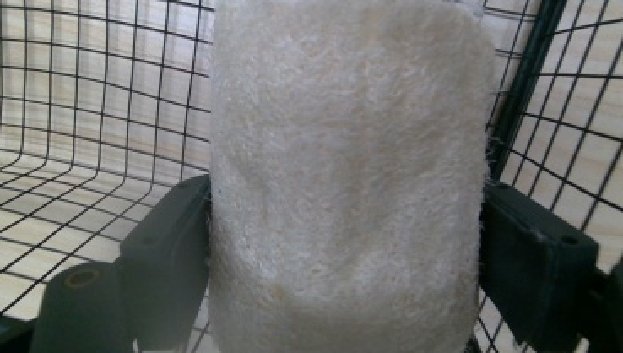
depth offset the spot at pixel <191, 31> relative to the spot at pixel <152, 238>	7 cm
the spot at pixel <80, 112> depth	16 cm
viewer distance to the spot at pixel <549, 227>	7 cm
